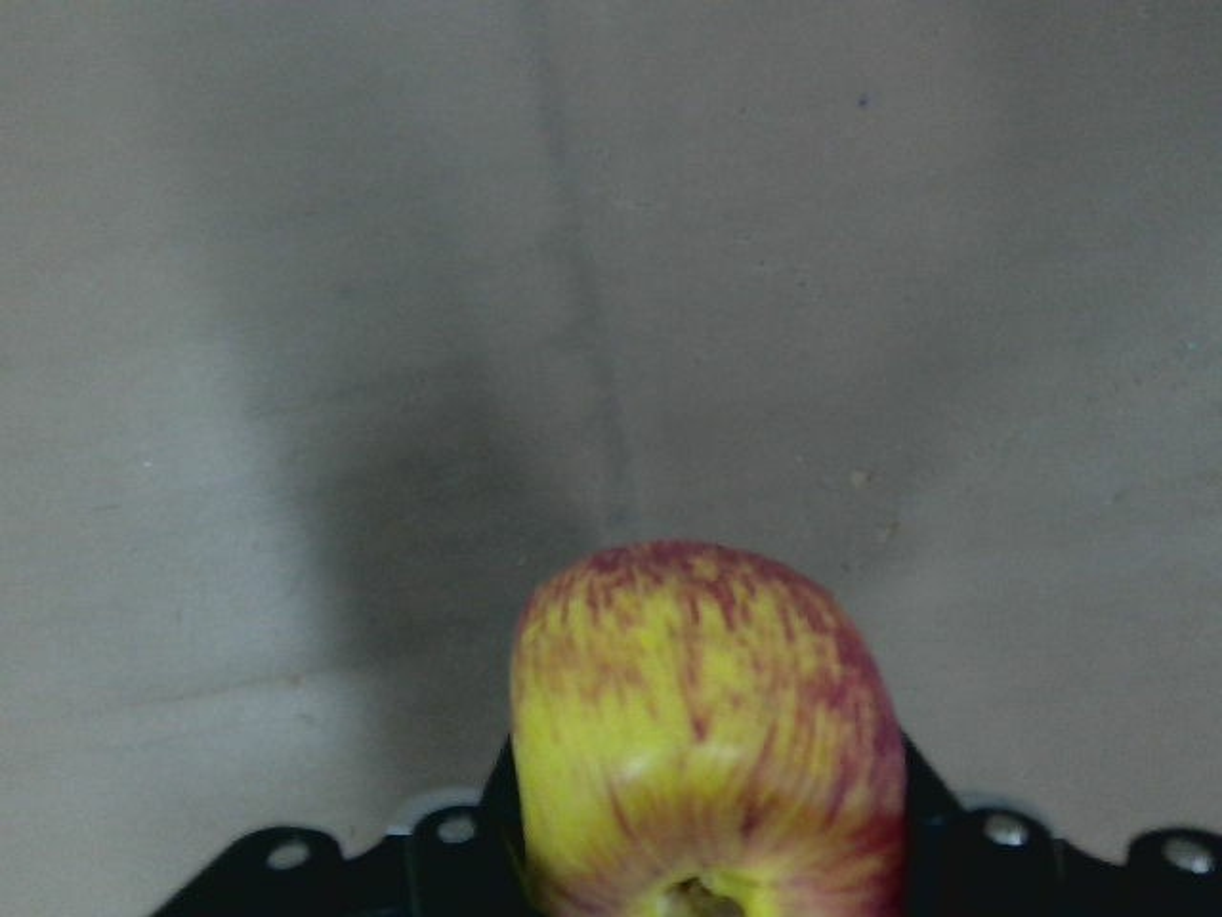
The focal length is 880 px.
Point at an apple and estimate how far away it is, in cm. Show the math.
Pixel: (711, 744)
Endpoints: (512, 728), (898, 728)
Size in the image = 898 − 512 = 386 px
Actual size ≈ 5.4 cm
Distance = focal length × actual size ÷ size in the image = 880 × 5.4 ÷ 386 = 12.3 cm
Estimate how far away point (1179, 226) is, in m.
0.167
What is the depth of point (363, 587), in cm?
18.6
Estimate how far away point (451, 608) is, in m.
0.187
